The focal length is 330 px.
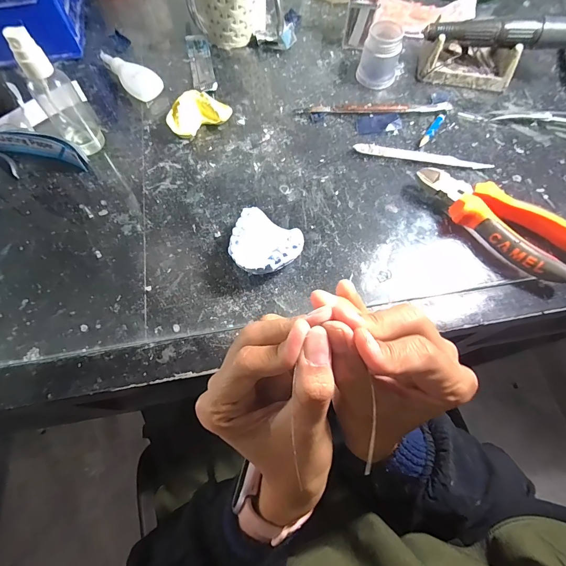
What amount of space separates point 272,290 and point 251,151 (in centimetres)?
15.6

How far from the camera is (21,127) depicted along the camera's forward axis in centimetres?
33.2

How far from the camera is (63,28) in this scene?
36.7 cm

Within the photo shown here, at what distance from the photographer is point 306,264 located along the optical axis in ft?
0.97

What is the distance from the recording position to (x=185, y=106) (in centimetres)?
34.0

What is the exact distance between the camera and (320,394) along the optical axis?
0.15m

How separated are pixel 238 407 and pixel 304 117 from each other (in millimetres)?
316

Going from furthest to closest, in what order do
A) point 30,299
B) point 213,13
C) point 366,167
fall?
point 213,13 > point 366,167 > point 30,299

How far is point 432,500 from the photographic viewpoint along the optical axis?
0.23 meters

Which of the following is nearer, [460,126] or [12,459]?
[460,126]

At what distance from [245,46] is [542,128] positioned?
35.1 cm

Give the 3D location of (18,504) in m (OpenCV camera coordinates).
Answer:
(-0.690, 0.577, 0.864)

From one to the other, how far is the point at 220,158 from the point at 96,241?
0.475ft

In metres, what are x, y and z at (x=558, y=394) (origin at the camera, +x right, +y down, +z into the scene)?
(0.745, 0.301, 0.896)

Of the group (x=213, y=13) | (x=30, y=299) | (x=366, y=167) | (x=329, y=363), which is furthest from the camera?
(x=213, y=13)

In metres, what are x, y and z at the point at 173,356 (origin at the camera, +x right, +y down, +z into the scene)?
(-0.088, 0.059, 0.266)

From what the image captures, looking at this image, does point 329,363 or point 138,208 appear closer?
point 329,363

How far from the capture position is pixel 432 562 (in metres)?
0.22

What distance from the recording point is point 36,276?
290 millimetres

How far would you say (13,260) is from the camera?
0.29m

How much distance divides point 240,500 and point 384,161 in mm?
323

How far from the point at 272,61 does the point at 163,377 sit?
0.38 meters

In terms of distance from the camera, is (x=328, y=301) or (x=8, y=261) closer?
(x=328, y=301)
